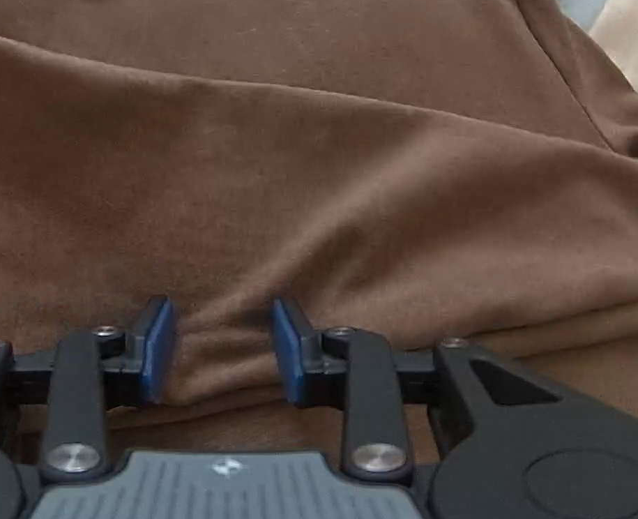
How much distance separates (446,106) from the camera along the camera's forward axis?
0.222 meters

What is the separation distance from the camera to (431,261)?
7.33 inches

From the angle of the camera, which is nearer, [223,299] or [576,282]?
[223,299]

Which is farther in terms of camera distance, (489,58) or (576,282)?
(489,58)

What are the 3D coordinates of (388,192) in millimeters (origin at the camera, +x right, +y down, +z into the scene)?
(25, -23, 183)

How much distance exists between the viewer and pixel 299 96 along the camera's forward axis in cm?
18.1

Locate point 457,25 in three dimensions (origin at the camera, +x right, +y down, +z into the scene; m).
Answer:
(0.072, -0.112, 0.237)

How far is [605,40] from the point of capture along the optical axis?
32.0cm

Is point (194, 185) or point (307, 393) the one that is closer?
point (307, 393)

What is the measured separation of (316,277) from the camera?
0.568 ft

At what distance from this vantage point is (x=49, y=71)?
14.8 centimetres

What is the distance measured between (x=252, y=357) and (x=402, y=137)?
0.096m

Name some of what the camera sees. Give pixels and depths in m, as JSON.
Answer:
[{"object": "brown sweater", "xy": [236, 86], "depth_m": 0.175}]

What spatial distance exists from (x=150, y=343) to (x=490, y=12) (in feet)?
0.781

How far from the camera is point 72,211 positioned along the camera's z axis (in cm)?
15.3

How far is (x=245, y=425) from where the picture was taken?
6.35 inches

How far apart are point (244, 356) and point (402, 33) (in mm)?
159

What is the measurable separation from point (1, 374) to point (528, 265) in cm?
17.8
